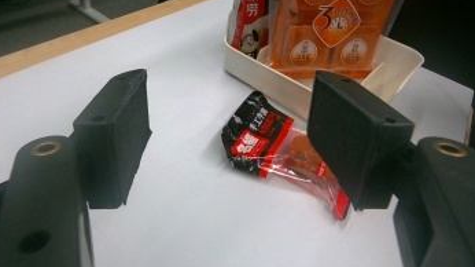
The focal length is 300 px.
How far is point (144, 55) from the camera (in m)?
0.46
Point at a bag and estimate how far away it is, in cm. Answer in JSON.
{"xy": [332, 3], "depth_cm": 35.3}
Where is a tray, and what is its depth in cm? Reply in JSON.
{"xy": [394, 65], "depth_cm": 40.7}
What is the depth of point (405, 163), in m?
0.07
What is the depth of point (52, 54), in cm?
45.3
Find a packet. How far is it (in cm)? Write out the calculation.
Position in the image: (277, 150)
Edge pixels: (232, 117), (346, 210)
Span in pixels = sqrt((346 - 232)^2 + (210 - 117)^2) = 147 px
Physical span: about 15.3 cm
Distance from the camera = focal length * physical span / span in pixels = 300 * 15.3 / 147 = 31.2 cm
